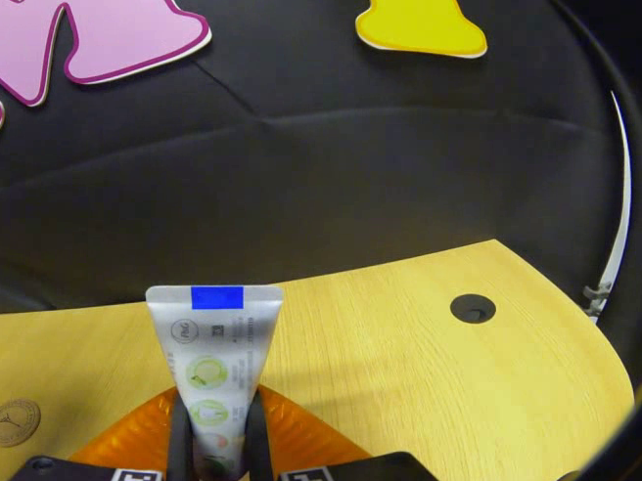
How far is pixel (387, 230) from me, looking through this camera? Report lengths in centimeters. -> 40.2cm
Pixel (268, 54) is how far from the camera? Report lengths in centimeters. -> 25.4cm
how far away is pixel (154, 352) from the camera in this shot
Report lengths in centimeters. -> 31.4cm
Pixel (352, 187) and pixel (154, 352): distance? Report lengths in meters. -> 0.321m
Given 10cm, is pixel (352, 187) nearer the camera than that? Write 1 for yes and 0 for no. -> 0
